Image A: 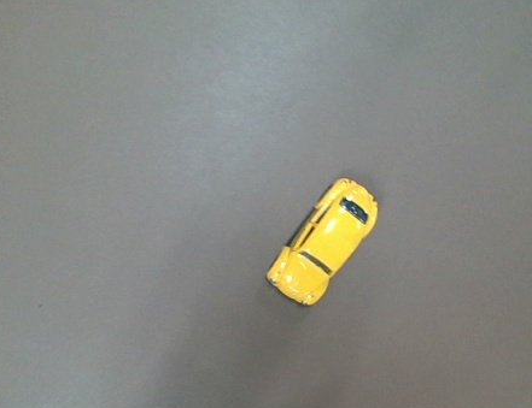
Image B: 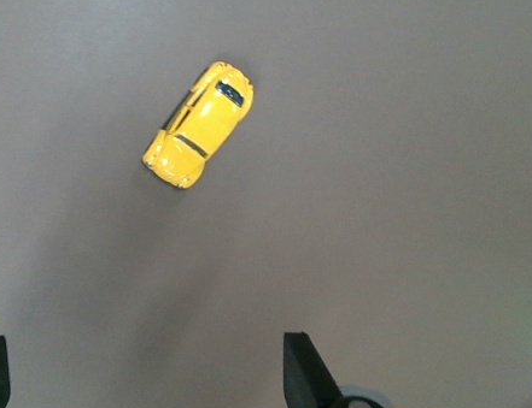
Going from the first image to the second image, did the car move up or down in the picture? up
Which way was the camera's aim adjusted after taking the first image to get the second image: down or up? down
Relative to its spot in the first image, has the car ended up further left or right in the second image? left
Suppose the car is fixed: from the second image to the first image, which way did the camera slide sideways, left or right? left
